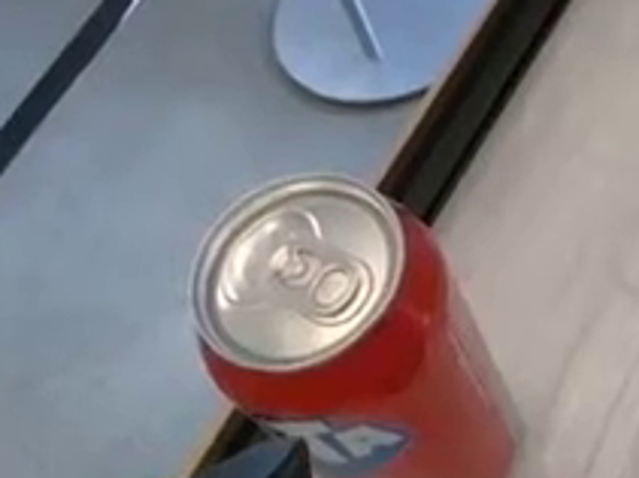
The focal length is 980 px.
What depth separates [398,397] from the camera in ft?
0.793

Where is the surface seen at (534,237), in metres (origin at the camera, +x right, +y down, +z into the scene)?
(0.083, -0.001, 0.372)

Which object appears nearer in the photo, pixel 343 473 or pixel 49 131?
pixel 343 473

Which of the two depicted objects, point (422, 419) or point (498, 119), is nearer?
point (422, 419)

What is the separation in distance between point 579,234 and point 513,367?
0.060 metres

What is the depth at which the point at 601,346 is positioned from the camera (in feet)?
1.109

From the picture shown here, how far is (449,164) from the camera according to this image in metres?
0.396

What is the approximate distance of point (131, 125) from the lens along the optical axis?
73.92 inches

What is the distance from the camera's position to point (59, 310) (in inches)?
66.82

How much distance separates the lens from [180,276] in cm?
164.2

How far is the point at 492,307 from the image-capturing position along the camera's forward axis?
0.362m

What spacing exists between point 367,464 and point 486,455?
0.160ft

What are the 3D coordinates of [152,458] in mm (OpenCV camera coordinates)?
(-234, 320, 1470)

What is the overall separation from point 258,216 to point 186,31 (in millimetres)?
1767

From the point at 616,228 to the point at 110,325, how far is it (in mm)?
1356

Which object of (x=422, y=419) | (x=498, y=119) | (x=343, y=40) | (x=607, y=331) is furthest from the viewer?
(x=343, y=40)

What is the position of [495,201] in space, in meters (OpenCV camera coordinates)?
(0.070, -0.015, 0.387)

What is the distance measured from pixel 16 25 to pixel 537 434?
2002 mm

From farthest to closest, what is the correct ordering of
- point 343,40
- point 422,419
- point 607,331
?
point 343,40
point 607,331
point 422,419

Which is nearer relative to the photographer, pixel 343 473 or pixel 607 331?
pixel 343 473

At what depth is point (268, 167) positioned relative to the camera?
1703mm

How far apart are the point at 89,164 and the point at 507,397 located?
1.620m

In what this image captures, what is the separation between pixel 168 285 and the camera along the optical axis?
164.0cm
